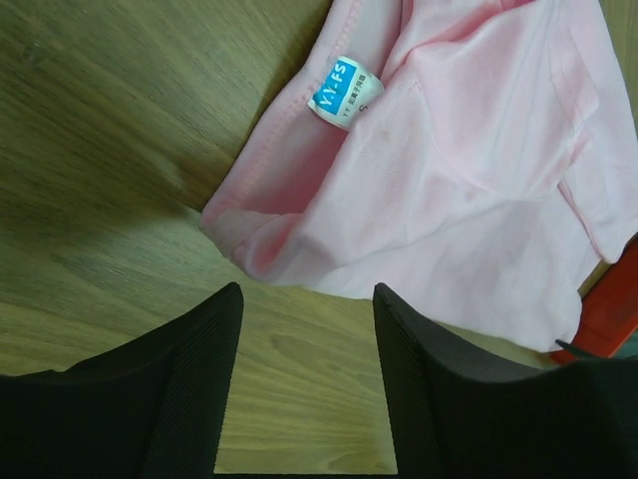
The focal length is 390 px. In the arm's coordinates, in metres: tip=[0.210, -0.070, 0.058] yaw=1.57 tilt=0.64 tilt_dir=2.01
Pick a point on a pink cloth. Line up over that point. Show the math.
Pink cloth: pixel (479, 190)
Spot straight below the gripper: (297, 285)
Gap right in the picture ~ 0.141 m
Gap up in the picture ~ -0.009 m (measured parallel to the ground, though from here the point appears above the landing spot)
Picture right, in the arm's axes = (cos(yaw), sin(yaw)) = (cos(1.57), sin(1.57)) = (0.001, 1.000)
Picture up, in the arm's axes = (-sin(yaw), cos(yaw)) = (-1.000, 0.001)
Move = gap right * picture right + gap up * picture up = 0.141 * (0.001, 1.000) + (-0.009) * (-1.000, 0.001) = (0.009, 0.141) m
Goal = tip + move = (0.210, -0.070) + (0.009, 0.141) = (0.219, 0.071) m
Length of the move = sqrt(0.009**2 + 0.141**2) = 0.141 m
Already lined up (within 0.02 m)? 0.141 >= 0.02, so no
